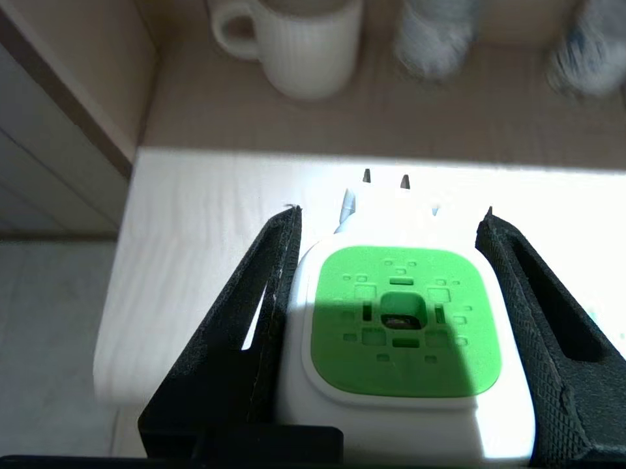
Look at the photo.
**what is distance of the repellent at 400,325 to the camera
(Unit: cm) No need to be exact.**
About 9 centimeters

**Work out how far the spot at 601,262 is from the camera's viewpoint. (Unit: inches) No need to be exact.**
About 13 inches

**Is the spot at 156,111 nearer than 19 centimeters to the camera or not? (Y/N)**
N

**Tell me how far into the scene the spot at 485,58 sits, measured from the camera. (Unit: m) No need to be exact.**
About 0.42 meters

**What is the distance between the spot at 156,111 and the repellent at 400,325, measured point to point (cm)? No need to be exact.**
About 38 centimeters

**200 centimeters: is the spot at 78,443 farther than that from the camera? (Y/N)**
N

